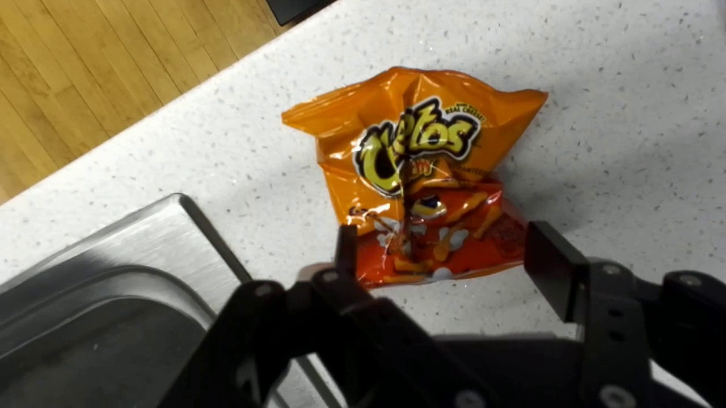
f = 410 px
[request] How much greater is the camera distance to the surface at (37, 328) than to the surface at (452, 73)? Use cm.
[reply] 8.1
[request] Out of the surface at (176, 291) and the surface at (301, 77), which is closer in?
[reply] surface at (301, 77)
[request] What's the distance from my viewpoint to the surface at (421, 32)? Use cm.
[reply] 21.2
[request] Estimate the true distance between the surface at (452, 73) and the surface at (37, 328). Use cm.
[reply] 29.7
[request] Could you estimate how far the surface at (113, 164) is from the camera? Use cm.
[reply] 23.6
